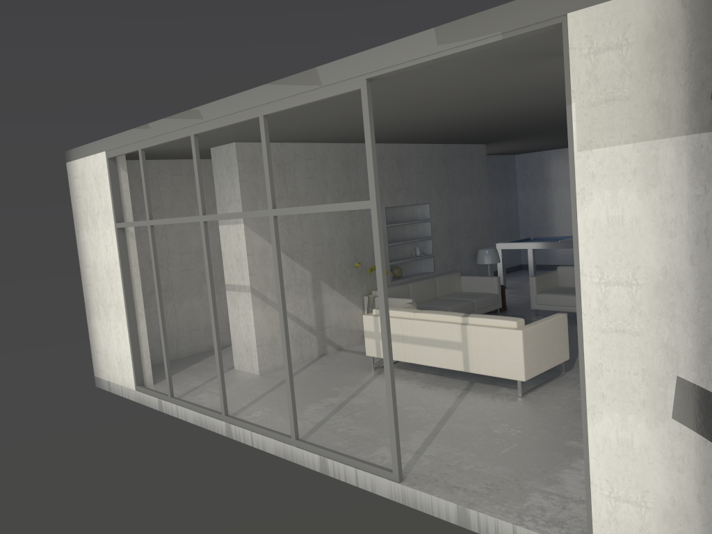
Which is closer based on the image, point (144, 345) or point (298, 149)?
point (144, 345)

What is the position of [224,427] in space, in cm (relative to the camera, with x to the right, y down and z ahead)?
(-113, 137, 529)

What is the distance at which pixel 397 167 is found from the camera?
8.22 m

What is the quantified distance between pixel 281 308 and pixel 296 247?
8.58 feet

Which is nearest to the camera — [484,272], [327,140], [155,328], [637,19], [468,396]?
[637,19]

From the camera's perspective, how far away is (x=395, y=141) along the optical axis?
25.9ft

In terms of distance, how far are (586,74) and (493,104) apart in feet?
8.89

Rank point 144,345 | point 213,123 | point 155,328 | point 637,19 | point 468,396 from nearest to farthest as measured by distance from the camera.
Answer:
1. point 637,19
2. point 213,123
3. point 468,396
4. point 144,345
5. point 155,328

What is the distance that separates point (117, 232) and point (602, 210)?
16.6ft

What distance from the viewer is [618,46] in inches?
101

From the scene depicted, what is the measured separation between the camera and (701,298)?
8.09 ft

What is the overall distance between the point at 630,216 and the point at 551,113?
13.3ft

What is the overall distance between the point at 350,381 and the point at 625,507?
359 cm

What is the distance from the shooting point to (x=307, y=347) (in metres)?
7.18

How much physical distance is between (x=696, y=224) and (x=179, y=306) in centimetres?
650

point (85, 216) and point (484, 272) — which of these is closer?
point (85, 216)

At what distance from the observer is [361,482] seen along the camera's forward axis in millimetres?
4101

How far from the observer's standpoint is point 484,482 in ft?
12.4

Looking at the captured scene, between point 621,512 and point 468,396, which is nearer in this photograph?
point 621,512

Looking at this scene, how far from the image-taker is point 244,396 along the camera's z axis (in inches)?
234

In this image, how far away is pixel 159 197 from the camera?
7.62 metres

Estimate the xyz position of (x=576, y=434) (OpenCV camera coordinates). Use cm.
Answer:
(156, 119, 437)

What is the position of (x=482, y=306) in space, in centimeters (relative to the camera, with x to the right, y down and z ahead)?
(167, 52, 817)
